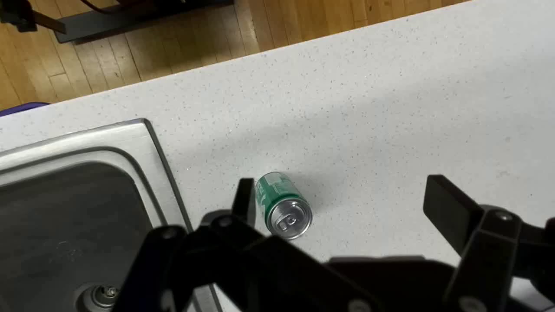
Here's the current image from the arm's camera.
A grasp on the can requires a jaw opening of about 2.0 in.
